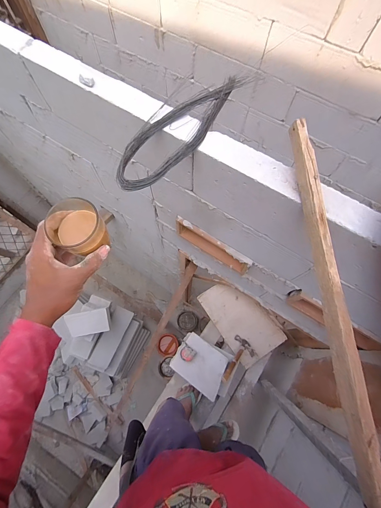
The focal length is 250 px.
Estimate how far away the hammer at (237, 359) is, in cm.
125.5
